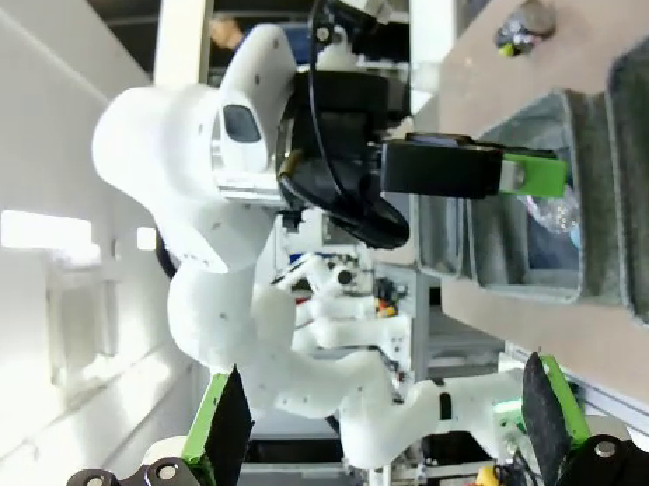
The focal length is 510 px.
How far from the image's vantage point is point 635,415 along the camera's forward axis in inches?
24.67

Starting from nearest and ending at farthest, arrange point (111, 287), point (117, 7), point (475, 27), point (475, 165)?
point (475, 165)
point (475, 27)
point (111, 287)
point (117, 7)

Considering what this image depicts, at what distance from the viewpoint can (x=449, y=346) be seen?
208.4 centimetres

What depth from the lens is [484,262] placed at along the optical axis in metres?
0.72

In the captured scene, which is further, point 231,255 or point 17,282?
point 17,282

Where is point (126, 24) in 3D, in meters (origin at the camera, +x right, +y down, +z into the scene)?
(-2.517, -2.730, 5.744)

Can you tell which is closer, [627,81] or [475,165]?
[475,165]

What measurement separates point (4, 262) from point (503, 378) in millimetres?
2267

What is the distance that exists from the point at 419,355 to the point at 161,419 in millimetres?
3468

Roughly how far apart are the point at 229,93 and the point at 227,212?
0.12 m

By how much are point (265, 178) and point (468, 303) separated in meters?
0.77

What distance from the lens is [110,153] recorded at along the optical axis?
0.37m

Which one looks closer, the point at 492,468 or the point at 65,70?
the point at 492,468

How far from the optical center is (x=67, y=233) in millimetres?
2931

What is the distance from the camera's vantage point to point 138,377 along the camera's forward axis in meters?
3.95

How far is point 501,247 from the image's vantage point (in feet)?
2.35

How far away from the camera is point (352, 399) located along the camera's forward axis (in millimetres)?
933

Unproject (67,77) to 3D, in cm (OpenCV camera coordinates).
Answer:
(-160.8, -101.9, 281.5)

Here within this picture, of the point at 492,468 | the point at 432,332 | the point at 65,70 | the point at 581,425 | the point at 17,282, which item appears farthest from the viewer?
the point at 65,70

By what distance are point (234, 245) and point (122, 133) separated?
12.6cm

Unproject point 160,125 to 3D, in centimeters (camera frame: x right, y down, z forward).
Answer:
(-11.5, -8.1, 33.9)

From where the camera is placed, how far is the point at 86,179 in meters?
3.20

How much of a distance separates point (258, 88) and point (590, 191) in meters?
0.33
